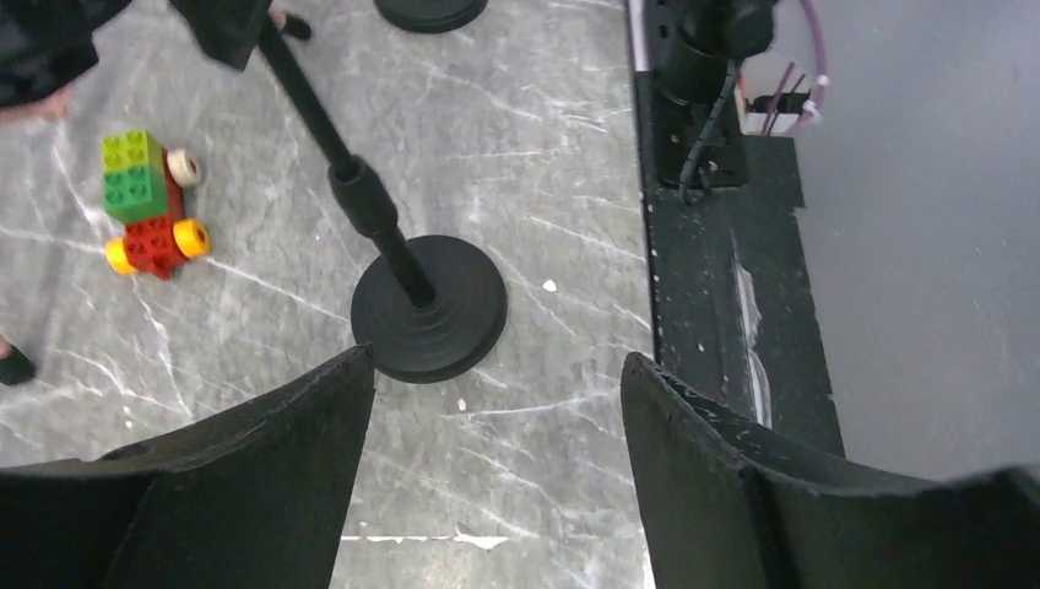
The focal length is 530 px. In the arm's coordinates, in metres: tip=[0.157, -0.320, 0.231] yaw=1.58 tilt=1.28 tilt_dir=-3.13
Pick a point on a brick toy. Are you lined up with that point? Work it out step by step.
Brick toy: pixel (147, 203)
Spot straight below the gripper: (514, 451)
Error right in the picture ≈ -0.259 m
Error up in the picture ≈ 0.158 m
Picture right, in the arm's axes = (cos(yaw), sin(yaw)) = (cos(1.58), sin(1.58)) = (-0.009, 1.000)
Picture up, in the arm's axes = (-sin(yaw), cos(yaw)) = (-1.000, -0.009)
Move = error right × picture right + error up × picture up = -0.259 × (-0.009, 1.000) + 0.158 × (-1.000, -0.009) = (-0.156, -0.260) m
Target = tip + move = (0.157, -0.320) + (-0.156, -0.260) = (0.001, -0.580) m
Distance to move = √((-0.156)² + (-0.260)²) = 0.303 m
Lined up (within 0.02 m)? 0.303 ≥ 0.02, so no
